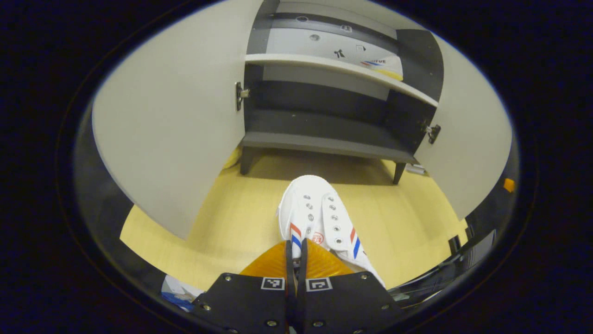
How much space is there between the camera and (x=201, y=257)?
17.2cm

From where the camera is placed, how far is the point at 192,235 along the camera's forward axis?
7.94 inches

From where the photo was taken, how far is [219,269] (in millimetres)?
164

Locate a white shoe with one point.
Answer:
[315, 215]

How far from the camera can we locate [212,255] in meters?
0.182

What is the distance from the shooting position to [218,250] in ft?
0.633

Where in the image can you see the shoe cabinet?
[319, 139]
